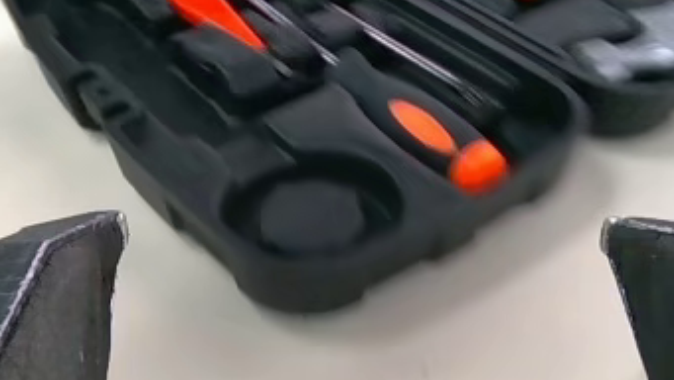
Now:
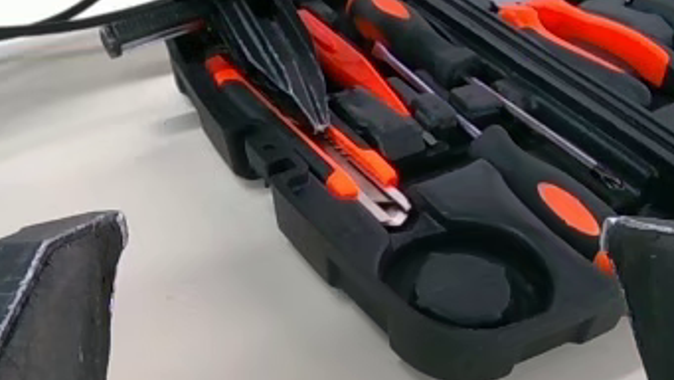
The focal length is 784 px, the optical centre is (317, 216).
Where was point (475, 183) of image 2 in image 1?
[327, 110]
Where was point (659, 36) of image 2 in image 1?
out of view
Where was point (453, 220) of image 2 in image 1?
[303, 150]
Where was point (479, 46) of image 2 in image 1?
out of view
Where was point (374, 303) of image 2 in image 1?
[212, 243]
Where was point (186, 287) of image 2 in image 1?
hidden
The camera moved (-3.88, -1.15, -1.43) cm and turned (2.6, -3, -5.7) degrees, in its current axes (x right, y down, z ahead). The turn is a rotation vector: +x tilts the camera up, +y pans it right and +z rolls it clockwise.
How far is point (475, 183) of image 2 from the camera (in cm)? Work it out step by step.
In image 1: (327, 110)
Lens distortion: small
Corrected for the turn = (327, 110) rotated by (-2.6, 3, 5.7) degrees = (377, 149)
Shift in x = 377 − 475 = -98 px
Pixels from centre = 377 − 317 = 60 px
Depth = (focal length × move right − pixels from centre × move ahead) / shift = (784 × (-3.88) − 60 × (-1.43)) / (-98) = (-3041.92 − (-85.8)) / (-98) = -2956.12 / (-98) = 30.2 cm
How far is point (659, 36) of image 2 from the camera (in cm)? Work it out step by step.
In image 1: out of view, so can't triangulate
Depth ≈ 38.1 cm
